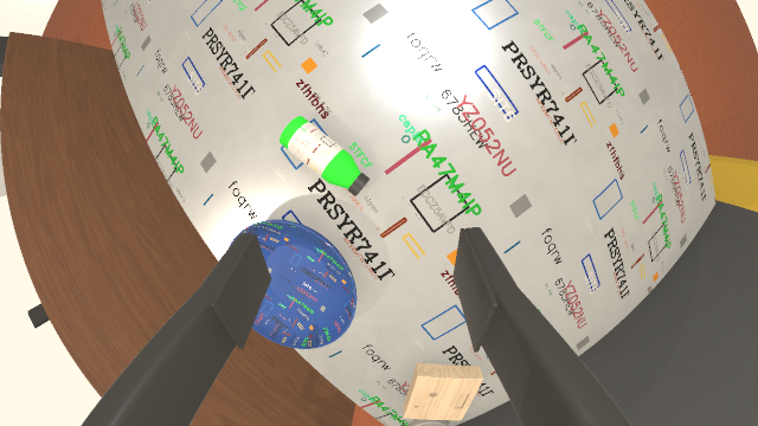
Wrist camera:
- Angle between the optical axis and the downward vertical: 13°
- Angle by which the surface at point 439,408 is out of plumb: 90°
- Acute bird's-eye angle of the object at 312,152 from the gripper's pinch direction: 41°
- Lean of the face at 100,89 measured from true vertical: 0°
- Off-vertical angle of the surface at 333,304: 59°
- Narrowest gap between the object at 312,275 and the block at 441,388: 15.5 centimetres
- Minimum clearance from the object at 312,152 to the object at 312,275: 6.2 centimetres
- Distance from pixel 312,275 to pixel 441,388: 29.9 centimetres
